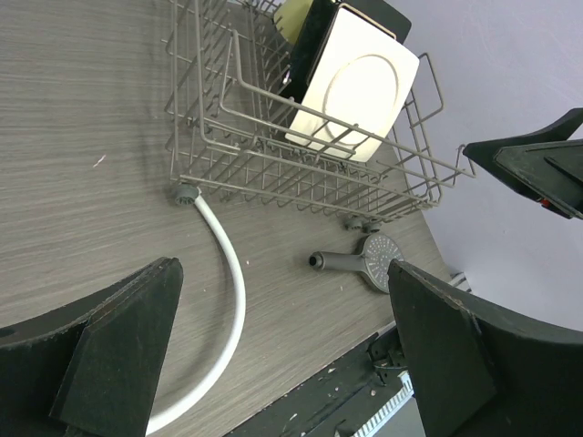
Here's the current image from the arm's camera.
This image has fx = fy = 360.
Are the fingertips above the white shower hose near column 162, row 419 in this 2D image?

Yes.

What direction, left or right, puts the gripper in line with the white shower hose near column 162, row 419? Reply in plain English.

To line up with the white shower hose near column 162, row 419, the gripper must shift left.

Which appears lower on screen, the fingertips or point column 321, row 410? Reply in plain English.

Point column 321, row 410 is lower in the photo.

